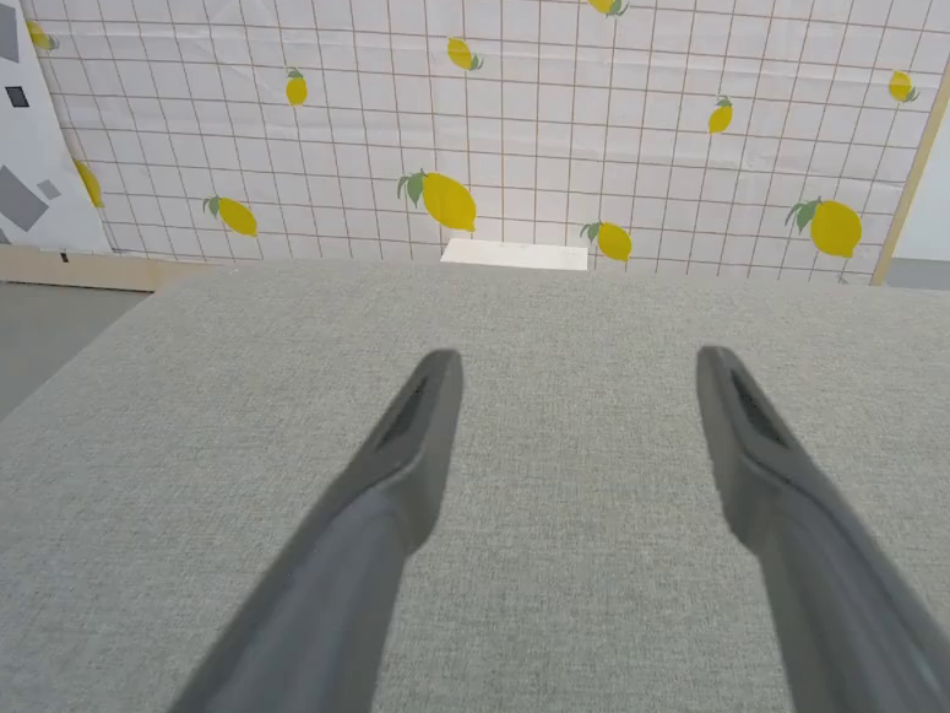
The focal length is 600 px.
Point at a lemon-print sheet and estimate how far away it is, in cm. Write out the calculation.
Pixel: (364, 80)
Endpoints: (53, 93), (938, 93)
Size in the image = 938 − 53 = 885 px
Real size ≈ 121.6 cm
Distance from the camera = focal length × real size / size in the image = 600 × 121.6 / 885 = 82.4 cm
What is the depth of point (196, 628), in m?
0.189
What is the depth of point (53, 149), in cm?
83.2
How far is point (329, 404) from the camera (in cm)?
27.9
